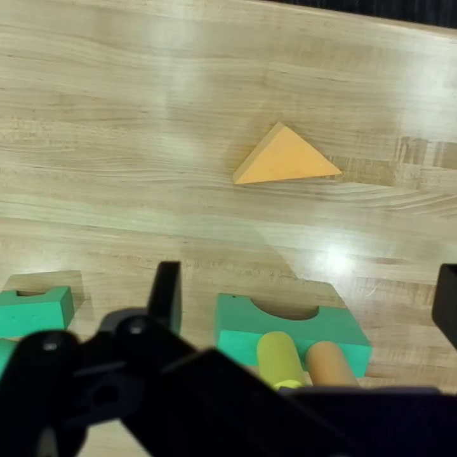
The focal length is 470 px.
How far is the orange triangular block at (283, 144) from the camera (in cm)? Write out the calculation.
Real size ≈ 5.1 cm
Opposite edges: (282, 124), (287, 179)
Size in the image = √((287 - 282)² + (179 - 124)²) = 55 px
Distance from the camera = focal length × real size / size in the image = 470 × 5.1 / 55 = 43.6 cm
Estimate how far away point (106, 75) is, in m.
0.443
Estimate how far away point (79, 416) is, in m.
0.110
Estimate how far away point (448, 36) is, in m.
0.443
